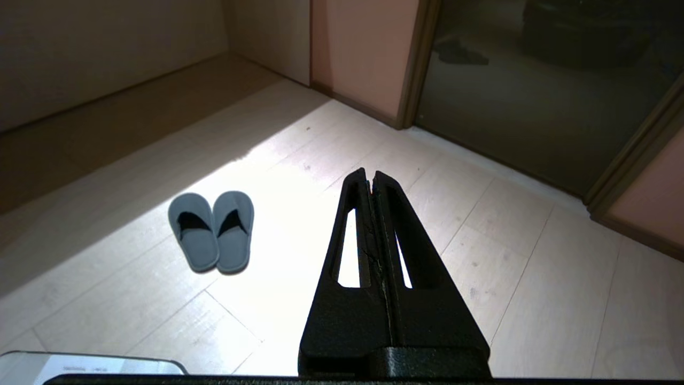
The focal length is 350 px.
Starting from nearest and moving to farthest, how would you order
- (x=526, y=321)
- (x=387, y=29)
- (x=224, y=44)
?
(x=526, y=321)
(x=387, y=29)
(x=224, y=44)

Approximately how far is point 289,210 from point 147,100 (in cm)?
81.2

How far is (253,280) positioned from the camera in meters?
0.843

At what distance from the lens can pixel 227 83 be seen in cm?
147.3

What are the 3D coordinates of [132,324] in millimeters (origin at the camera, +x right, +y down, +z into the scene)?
(-460, 282, 747)

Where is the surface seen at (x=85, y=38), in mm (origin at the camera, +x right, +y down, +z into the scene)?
(-901, -550, 1197)

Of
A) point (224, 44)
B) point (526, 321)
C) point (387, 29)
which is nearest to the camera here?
point (526, 321)

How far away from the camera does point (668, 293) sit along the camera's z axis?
87.7 cm

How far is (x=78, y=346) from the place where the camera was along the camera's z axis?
71.0 cm

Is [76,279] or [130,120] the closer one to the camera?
[76,279]

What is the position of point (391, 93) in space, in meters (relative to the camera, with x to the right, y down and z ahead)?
(0.180, -0.374, 1.267)

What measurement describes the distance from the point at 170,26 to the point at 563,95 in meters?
1.464

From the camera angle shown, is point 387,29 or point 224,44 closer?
point 387,29

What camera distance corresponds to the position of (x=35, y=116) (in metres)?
1.188

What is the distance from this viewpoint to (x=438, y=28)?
108.1 centimetres

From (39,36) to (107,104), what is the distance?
273 mm

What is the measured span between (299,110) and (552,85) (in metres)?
0.867

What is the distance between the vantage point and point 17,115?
1.150 m

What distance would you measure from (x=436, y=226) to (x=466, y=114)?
44.7 centimetres

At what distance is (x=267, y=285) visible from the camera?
836mm

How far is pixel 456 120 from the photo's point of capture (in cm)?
122.7

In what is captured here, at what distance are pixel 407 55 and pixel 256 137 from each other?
592mm

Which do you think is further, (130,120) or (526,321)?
(130,120)
